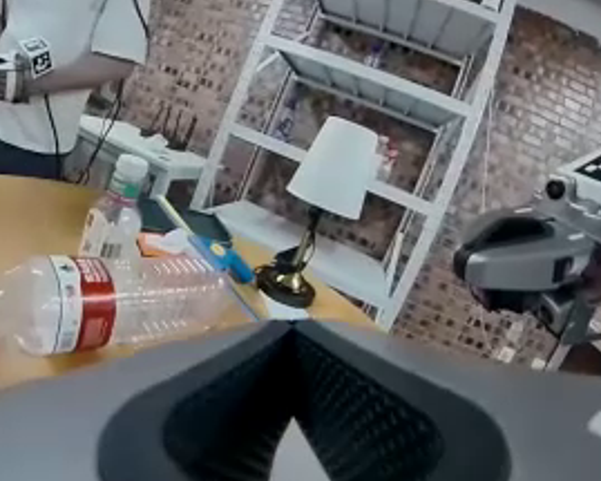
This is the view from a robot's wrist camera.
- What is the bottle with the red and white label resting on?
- It is lying on the table.
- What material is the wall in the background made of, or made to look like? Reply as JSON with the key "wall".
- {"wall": "brick"}
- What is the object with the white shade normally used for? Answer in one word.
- Lighting
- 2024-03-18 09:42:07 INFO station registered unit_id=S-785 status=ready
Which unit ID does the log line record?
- The log line records the unit ID S-785.
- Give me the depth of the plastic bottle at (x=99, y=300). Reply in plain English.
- It's roughly 0.32 meters from the lens.
